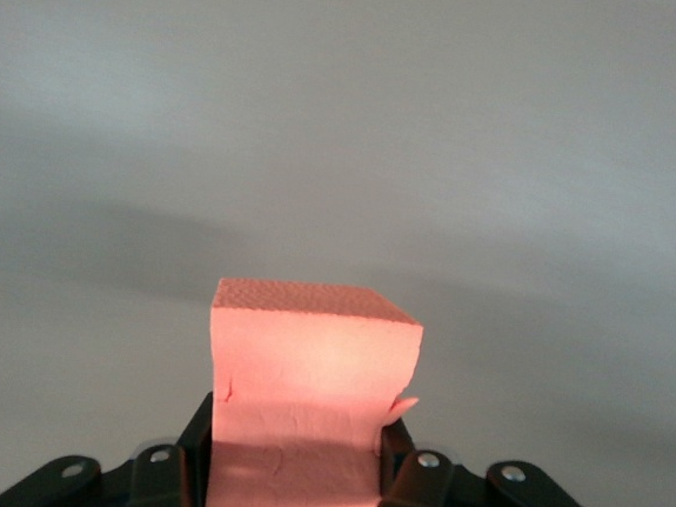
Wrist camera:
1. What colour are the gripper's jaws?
The gripper's jaws are black.
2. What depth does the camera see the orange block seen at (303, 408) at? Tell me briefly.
It's about 13.2 cm away.
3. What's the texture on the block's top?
Rough and dimpled.
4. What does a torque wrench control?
How tightly a bolt is turned.
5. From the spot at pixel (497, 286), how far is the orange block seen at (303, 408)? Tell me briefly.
About 28.3 cm apart.
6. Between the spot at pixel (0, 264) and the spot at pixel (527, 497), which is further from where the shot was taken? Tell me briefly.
It would be the spot at pixel (0, 264).
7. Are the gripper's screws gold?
No, they're silver.
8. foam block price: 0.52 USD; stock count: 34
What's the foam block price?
The foam block costs 0.52 USD.
